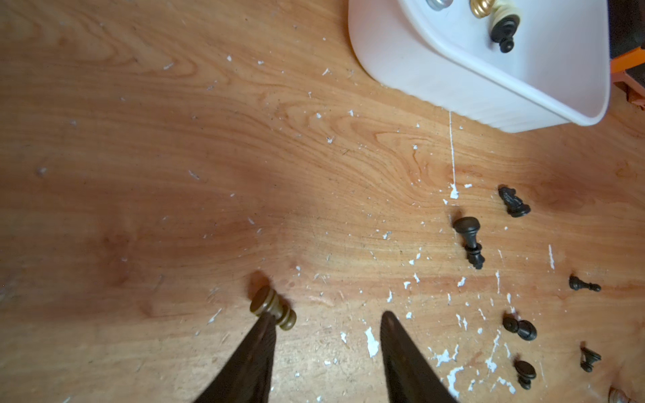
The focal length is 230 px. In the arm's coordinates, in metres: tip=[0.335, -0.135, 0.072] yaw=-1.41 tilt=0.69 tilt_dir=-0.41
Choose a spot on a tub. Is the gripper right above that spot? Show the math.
Tub: pixel (418, 70)
Where the gripper would land: (292, 287)
Offset right in the image ~ 0.069 m
Offset up in the image ~ 0.129 m
Image right, in the arm's axes = (cos(yaw), sin(yaw)) = (cos(-1.41), sin(-1.41)) = (0.160, -0.987)
Image up, in the arm's axes = (-sin(yaw), cos(yaw)) = (0.987, 0.160)
Move = offset right * image right + offset up * image up = 0.069 * (0.160, -0.987) + 0.129 * (0.987, 0.160) = (0.138, -0.047) m
Goal = tip + move = (0.335, -0.135) + (0.138, -0.047) = (0.473, -0.182) m
Distance to move = sqrt(0.138**2 + (-0.047)**2) = 0.146 m
Lined up (within 0.02 m)? 0.146 >= 0.02, so no
